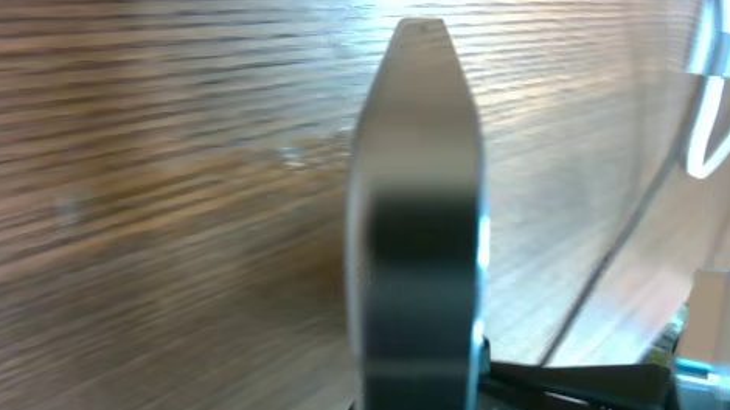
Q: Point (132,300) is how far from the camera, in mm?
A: roughly 114 mm
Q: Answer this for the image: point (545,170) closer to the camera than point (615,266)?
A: yep
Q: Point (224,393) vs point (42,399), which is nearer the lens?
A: point (42,399)
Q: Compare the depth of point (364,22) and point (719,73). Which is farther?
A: point (719,73)
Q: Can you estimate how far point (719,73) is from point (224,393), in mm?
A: roughly 338 mm
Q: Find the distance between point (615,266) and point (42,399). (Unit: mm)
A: roughly 364 mm
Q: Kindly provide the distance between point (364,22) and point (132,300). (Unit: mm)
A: roughly 85 mm
